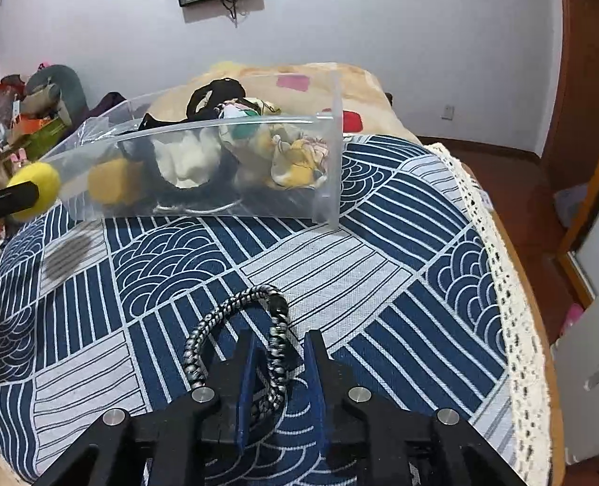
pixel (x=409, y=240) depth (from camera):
17.2 cm
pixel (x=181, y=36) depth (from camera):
117.5 cm
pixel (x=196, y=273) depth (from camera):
16.5 cm
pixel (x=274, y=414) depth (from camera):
10.4 cm
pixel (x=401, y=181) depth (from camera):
21.3 cm
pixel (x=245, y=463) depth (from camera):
8.7 cm
